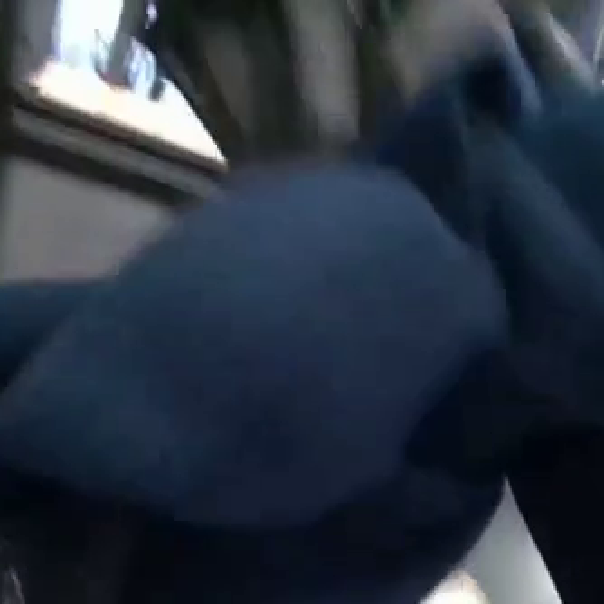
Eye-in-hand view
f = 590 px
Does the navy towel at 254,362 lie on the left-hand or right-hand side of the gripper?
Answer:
My answer: left.
